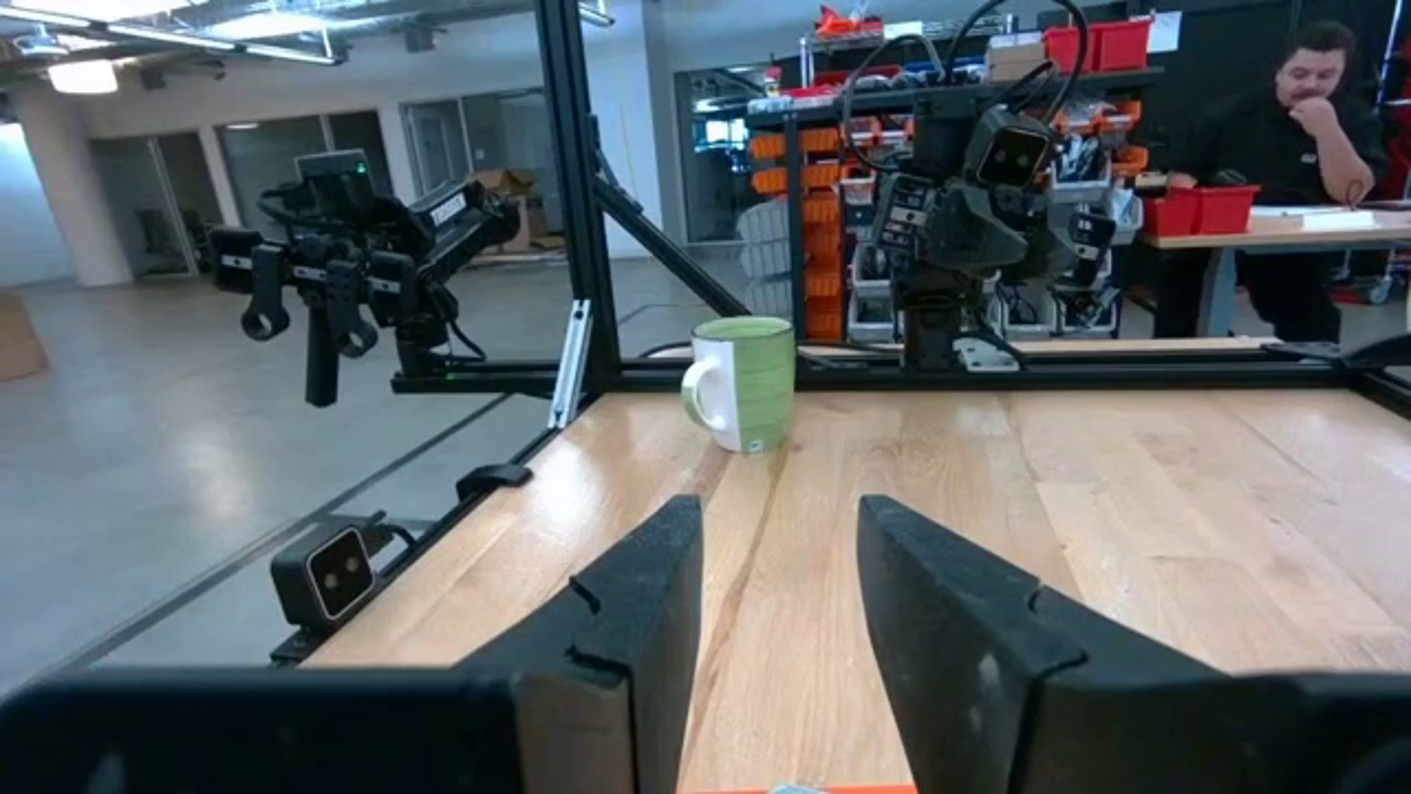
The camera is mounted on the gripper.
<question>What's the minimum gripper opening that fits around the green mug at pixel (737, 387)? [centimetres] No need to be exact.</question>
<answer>9 cm</answer>
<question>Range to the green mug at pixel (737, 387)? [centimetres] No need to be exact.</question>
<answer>58 cm</answer>
